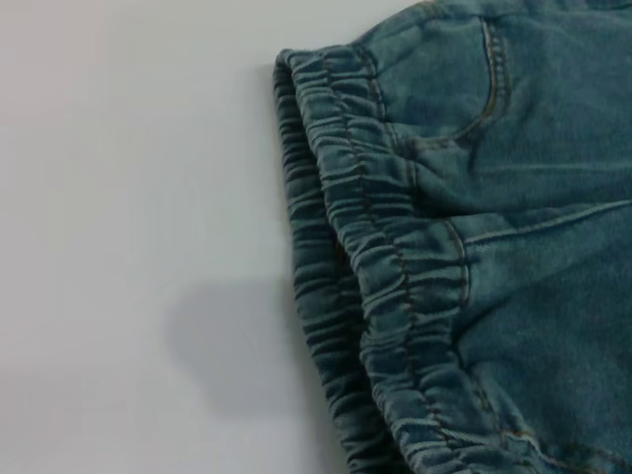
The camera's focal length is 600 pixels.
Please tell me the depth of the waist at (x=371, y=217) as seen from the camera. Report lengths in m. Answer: It's about 0.230 m away.
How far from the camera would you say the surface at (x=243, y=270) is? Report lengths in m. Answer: It's 0.234 m away.
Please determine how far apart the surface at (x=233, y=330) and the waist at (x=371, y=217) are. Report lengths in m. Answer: Roughly 0.067 m.
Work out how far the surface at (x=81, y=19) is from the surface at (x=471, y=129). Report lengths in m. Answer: 0.188 m or so.
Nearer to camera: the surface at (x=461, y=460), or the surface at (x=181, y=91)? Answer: Pretty sure it's the surface at (x=461, y=460).
